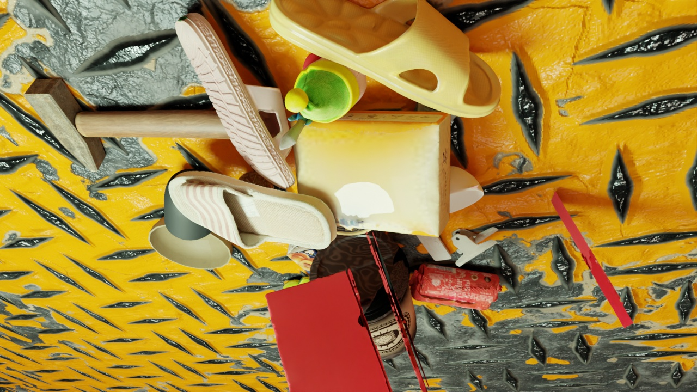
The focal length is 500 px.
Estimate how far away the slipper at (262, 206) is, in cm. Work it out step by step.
Edge pixels: (170, 195), (336, 236)
True size across the view ~ 23.2 cm
Size in the image = sqrt((336 - 170)**2 + (236 - 195)**2) = 171 px
Distance = focal length * true size / size in the image = 500 * 23.2 / 171 = 67.8 cm
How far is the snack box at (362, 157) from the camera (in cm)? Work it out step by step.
Edge pixels: (296, 173), (450, 173)
True size across the view ~ 19.6 cm
Size in the image = 450 - 296 = 154 px
Distance = focal length * true size / size in the image = 500 * 19.6 / 154 = 63.6 cm
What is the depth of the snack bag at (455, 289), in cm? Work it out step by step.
Edge pixels: (410, 279), (498, 293)
True size across the view ~ 16.8 cm
Size in the image = sqrt((498 - 410)**2 + (293 - 279)**2) = 89 px
Distance = focal length * true size / size in the image = 500 * 16.8 / 89 = 94.4 cm
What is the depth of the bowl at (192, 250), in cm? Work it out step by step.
Edge pixels: (149, 234), (230, 259)
True size across the view ~ 15.9 cm
Size in the image = sqrt((230 - 149)**2 + (259 - 234)**2) = 85 px
Distance = focal length * true size / size in the image = 500 * 15.9 / 85 = 93.5 cm
